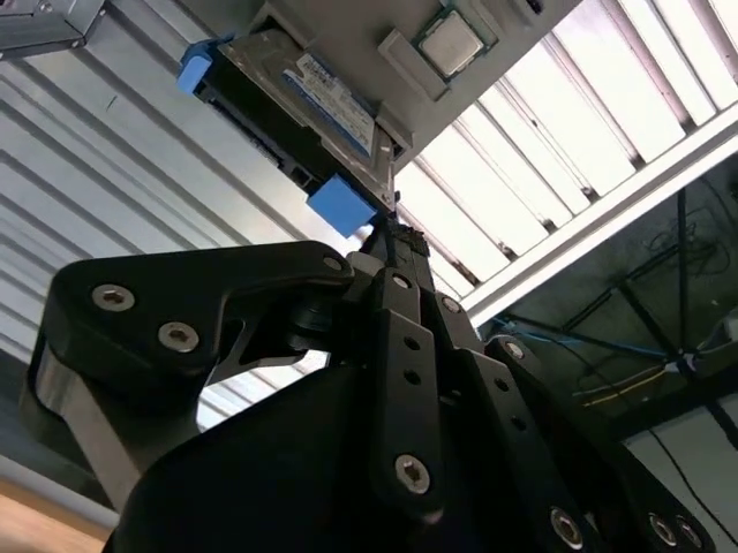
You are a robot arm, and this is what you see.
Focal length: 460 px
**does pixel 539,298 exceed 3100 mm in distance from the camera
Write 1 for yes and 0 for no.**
0

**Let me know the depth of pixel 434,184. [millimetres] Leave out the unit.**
370

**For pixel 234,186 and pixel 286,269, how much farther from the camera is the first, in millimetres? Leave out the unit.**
276

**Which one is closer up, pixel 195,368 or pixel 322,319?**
pixel 195,368

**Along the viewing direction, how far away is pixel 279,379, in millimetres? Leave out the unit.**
494

